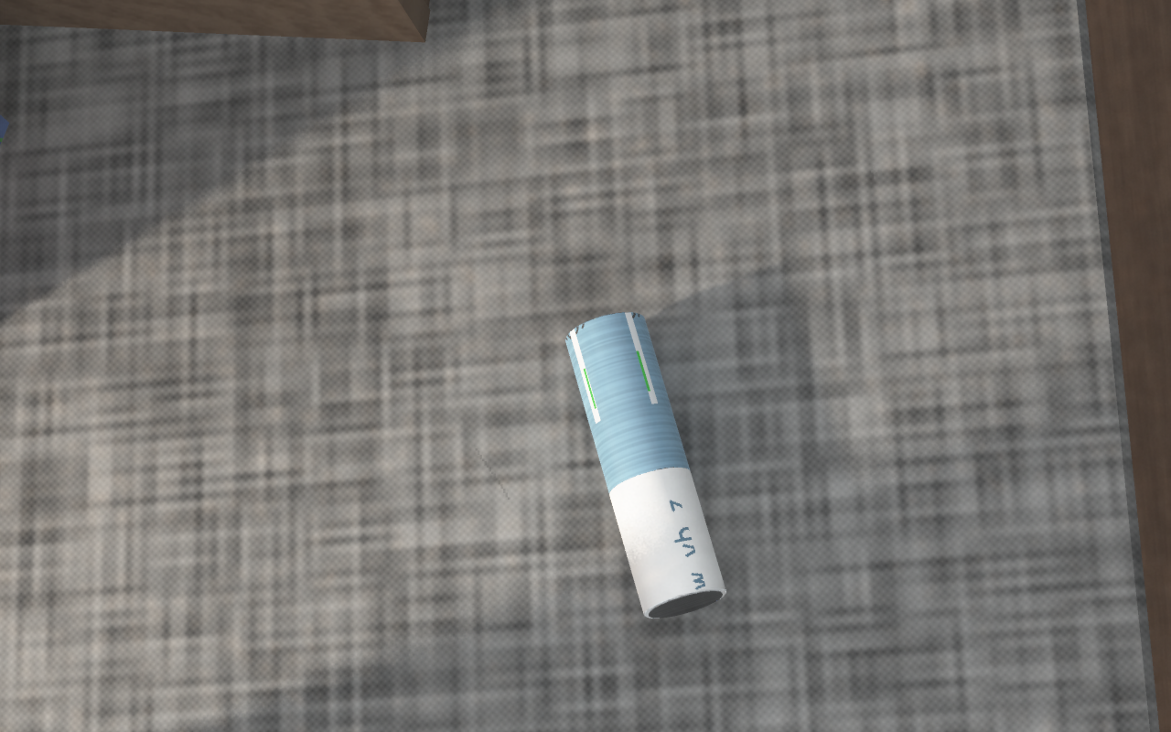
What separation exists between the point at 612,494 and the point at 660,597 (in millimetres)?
26

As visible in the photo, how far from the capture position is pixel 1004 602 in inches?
20.35

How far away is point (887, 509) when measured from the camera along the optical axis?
0.53 meters

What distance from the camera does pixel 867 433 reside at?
0.53 m

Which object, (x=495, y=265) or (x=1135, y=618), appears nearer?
(x=1135, y=618)

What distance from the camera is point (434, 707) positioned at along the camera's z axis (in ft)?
1.75

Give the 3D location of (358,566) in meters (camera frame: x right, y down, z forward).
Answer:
(-0.051, 0.045, 0.547)

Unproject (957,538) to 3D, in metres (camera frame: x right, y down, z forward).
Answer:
(0.079, 0.037, 0.523)

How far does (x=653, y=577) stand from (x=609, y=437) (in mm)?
32

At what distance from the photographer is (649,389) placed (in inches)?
20.81

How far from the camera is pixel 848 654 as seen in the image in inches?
20.49

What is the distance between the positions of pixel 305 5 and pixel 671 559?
0.16 m

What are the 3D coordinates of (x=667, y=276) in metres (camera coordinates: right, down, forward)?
(0.018, -0.020, 0.552)

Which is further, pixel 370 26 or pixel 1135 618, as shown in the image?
pixel 370 26

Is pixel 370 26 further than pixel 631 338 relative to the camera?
Yes

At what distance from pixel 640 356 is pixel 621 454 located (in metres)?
0.02

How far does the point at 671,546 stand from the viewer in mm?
516

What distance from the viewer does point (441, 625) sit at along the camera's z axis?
540mm

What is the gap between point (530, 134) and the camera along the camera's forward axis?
0.57 meters

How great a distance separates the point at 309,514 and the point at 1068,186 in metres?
0.18

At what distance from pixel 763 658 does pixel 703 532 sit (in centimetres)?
3.0
